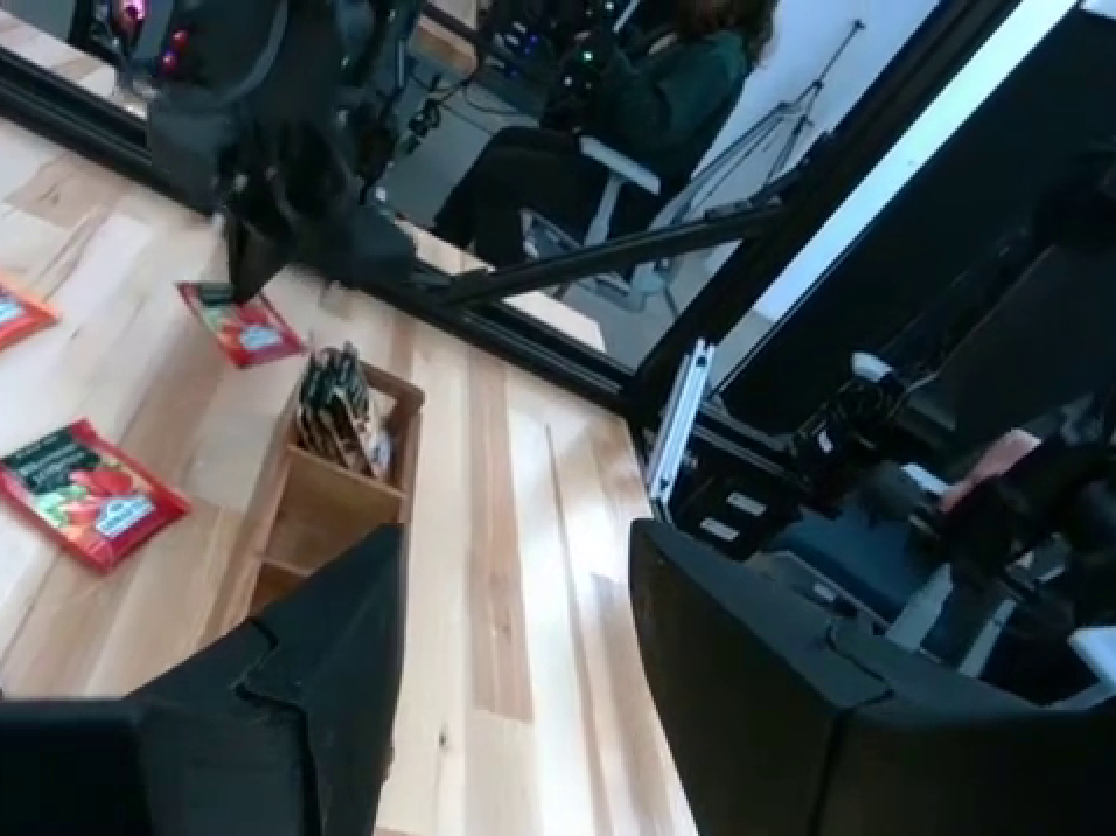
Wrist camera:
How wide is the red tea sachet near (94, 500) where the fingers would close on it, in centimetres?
I'd say 7.6 centimetres.
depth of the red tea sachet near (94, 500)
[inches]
14.3 inches from the camera.
